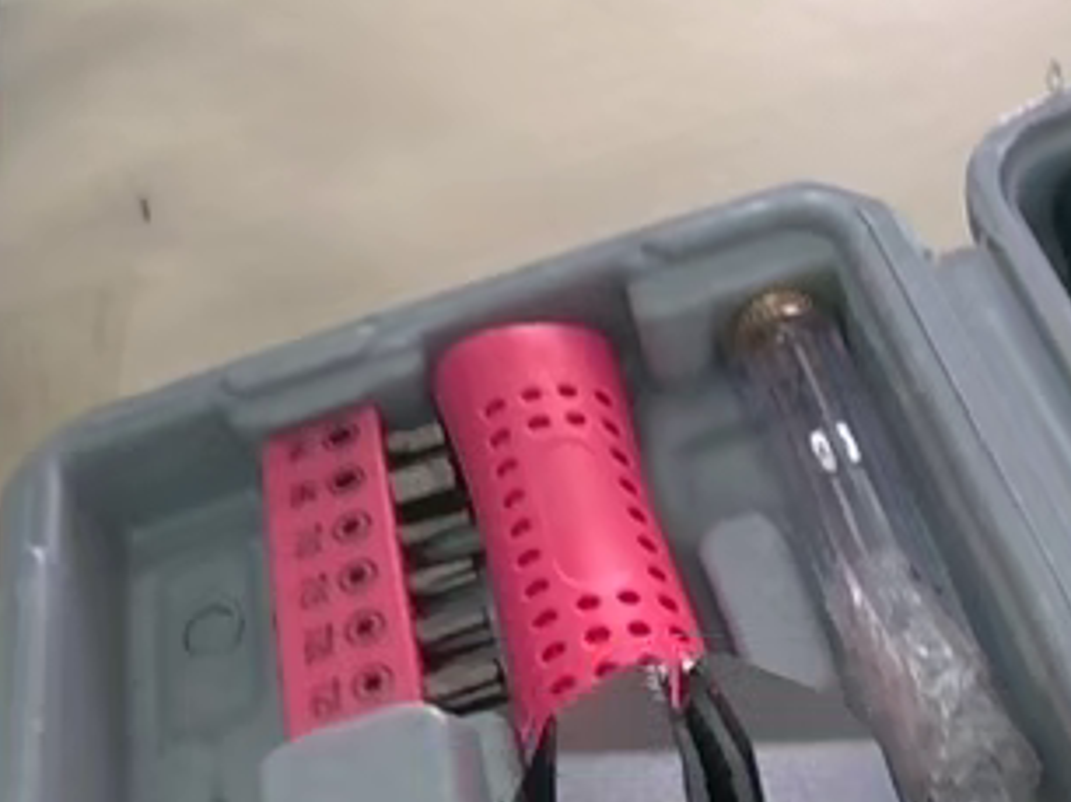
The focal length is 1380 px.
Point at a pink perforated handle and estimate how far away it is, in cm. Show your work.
Pixel: (530, 397)
Endpoints: (483, 541), (648, 494)
Size in the image = sqrt((648 - 483)**2 + (541 - 494)**2) = 172 px
Physical size ~ 1.9 cm
Distance = focal length * physical size / size in the image = 1380 * 1.9 / 172 = 15.2 cm
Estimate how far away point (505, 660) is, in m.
0.155
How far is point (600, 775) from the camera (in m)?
0.075
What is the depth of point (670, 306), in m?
0.172
